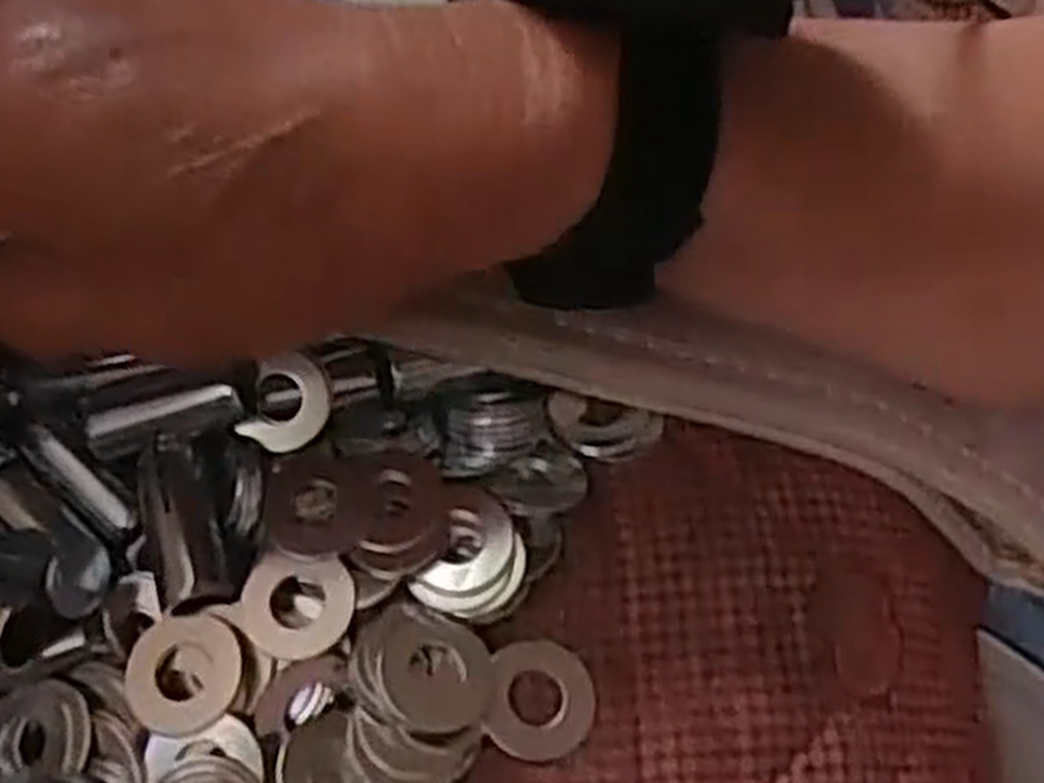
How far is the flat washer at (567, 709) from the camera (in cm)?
21.3
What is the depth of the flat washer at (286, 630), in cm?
21.5
